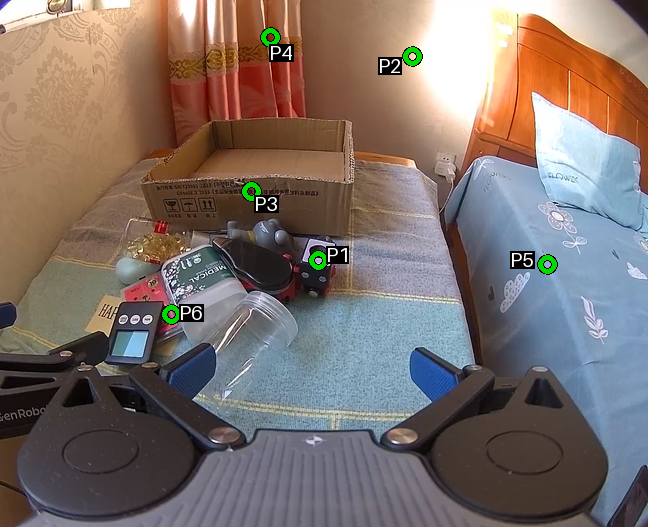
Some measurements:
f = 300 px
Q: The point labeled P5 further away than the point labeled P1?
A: yes
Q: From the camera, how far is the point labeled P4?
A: 25.1 inches
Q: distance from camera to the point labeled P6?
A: 10.3 inches
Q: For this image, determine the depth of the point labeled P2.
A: 33.6 inches
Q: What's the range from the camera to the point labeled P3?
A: 12.2 inches
